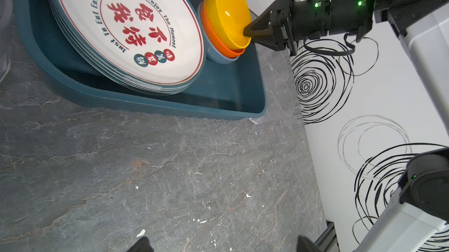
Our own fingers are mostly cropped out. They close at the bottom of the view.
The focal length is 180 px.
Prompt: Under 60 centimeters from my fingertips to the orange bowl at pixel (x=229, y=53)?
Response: yes

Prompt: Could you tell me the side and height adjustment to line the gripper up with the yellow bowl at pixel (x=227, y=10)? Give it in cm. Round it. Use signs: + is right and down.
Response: [1, -15]

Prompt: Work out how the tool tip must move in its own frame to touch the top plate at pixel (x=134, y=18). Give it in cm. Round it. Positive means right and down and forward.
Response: [-12, -12, 24]

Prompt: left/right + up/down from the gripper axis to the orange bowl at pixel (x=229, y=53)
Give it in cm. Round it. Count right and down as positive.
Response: [1, -7]

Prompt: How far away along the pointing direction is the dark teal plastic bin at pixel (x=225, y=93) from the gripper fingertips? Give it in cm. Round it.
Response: 34

